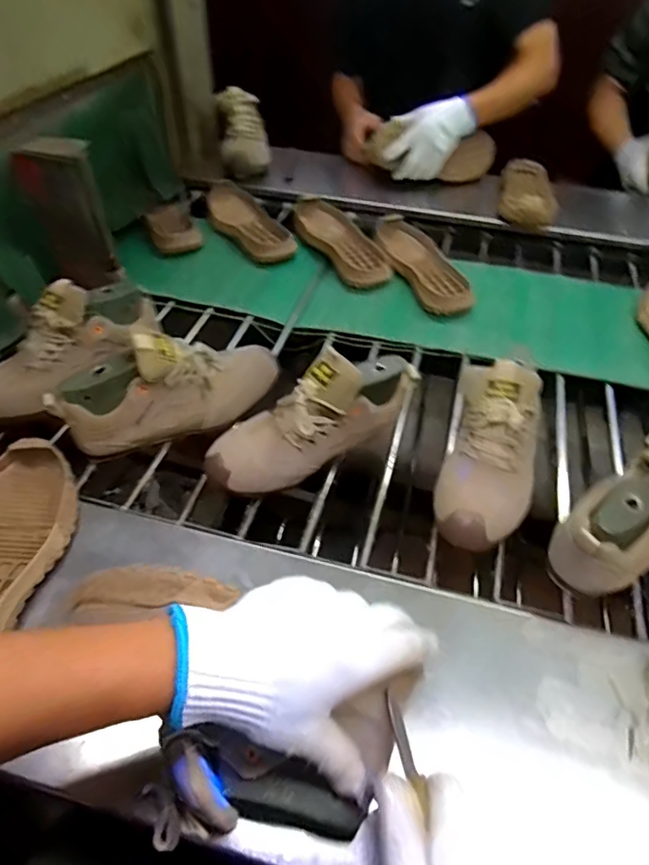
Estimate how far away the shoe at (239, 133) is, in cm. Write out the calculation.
Edge pixels: (231, 86), (250, 178)
Real span across the line of sight: about 20.7 cm
Apparent span = sqrt((250 - 231)^2 + (178 - 86)^2) = 94 px
Focal length: about 520 px
Distance from the camera = focal length * real span / apparent span = 520 * 20.7 / 94 = 114.5 cm
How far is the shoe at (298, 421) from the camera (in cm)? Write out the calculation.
Edge pixels: (233, 493), (393, 356)
Real span across the line of sight: about 24.6 cm
Apparent span = sqrt((393 - 233)^2 + (493 - 356)^2) = 211 px
Distance from the camera = focal length * real span / apparent span = 520 * 24.6 / 211 = 60.6 cm
